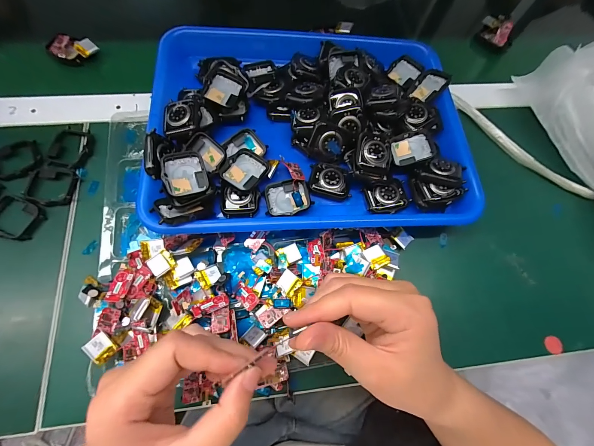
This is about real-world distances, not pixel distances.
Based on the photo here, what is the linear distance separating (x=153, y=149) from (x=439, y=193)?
0.896 feet

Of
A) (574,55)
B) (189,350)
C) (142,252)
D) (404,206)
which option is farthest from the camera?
(574,55)

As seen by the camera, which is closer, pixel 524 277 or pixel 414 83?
pixel 524 277

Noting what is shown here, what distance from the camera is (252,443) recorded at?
32.8cm

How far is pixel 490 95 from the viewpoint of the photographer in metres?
0.364

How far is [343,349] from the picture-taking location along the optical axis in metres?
0.161

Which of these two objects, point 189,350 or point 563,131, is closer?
point 189,350

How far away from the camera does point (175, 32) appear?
0.302 meters

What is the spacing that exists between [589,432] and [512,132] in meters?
0.486

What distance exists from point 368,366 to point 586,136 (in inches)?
14.01

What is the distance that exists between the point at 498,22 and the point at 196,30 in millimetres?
415

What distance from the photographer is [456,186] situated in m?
0.271

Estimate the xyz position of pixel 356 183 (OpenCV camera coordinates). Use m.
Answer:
(0.062, -0.040, 0.286)

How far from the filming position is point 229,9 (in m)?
0.943

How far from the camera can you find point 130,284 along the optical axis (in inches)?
9.32

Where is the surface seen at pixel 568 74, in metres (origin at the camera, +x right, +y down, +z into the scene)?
(0.304, -0.166, 0.310)

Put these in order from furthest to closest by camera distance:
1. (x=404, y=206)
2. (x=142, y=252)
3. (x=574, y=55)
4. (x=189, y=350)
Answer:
(x=574, y=55) > (x=404, y=206) > (x=142, y=252) > (x=189, y=350)

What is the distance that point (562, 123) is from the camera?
0.312 metres

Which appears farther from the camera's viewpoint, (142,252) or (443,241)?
(443,241)

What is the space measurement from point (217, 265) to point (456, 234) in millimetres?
252

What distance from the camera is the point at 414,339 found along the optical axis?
0.526 ft

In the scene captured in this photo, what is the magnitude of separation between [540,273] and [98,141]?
19.36 inches

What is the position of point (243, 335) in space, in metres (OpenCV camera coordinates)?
(-0.046, 0.098, 0.240)
